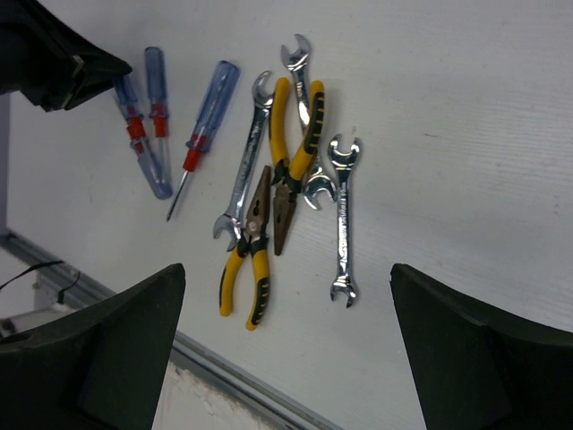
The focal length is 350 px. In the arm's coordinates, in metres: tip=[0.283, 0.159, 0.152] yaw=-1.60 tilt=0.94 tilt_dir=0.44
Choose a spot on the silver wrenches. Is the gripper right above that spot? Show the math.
Silver wrenches: at (342, 215)
Where the gripper would land: (393, 239)
Offset right in the image ≈ -0.044 m
Offset up in the image ≈ 0.020 m
Image right, in the arm's axes = (cos(yaw), sin(yaw)) = (cos(-1.60), sin(-1.60)) = (-0.029, -1.000)
Image up, in the arm's axes = (-sin(yaw), cos(yaw)) = (1.000, -0.029)
Move = offset right * image right + offset up * image up = -0.044 * (-0.029, -1.000) + 0.020 * (1.000, -0.029) = (0.021, 0.043) m
Target = tip + move = (0.283, 0.159) + (0.021, 0.043) = (0.304, 0.202) m
Distance to move = sqrt(0.021^2 + 0.043^2) = 0.048 m
Lined up (within 0.02 m)? 0.048 >= 0.02, so no
